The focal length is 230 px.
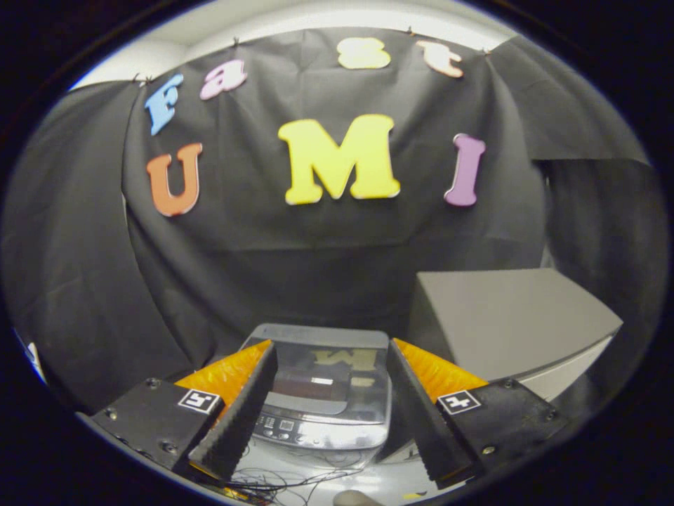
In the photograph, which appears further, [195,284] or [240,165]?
[195,284]

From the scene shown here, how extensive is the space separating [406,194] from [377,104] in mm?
362

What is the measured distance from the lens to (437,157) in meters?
0.621

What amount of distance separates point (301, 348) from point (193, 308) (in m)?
0.713

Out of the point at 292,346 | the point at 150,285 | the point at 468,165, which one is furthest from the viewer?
the point at 150,285

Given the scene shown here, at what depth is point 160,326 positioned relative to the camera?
0.800 meters

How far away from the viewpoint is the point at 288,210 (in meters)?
0.710

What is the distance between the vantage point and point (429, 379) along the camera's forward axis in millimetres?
91

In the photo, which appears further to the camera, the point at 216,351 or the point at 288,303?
the point at 216,351

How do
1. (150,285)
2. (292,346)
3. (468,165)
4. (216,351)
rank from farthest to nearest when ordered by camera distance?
(216,351)
(150,285)
(468,165)
(292,346)

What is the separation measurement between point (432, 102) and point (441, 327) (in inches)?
30.21

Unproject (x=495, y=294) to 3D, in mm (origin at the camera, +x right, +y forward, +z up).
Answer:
(280, 321, -82)

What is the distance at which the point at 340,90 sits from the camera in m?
0.541

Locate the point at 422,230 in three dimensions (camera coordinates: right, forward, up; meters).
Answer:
(0.288, 0.723, 0.089)

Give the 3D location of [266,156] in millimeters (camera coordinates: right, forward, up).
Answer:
(-225, 636, 354)

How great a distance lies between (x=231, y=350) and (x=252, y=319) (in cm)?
33.0

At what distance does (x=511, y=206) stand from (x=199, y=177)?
3.770 feet

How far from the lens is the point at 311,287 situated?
0.813 m

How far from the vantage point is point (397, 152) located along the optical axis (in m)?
0.625

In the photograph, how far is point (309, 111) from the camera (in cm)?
57.5

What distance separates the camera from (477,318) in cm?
27.2

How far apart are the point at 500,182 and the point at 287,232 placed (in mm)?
796
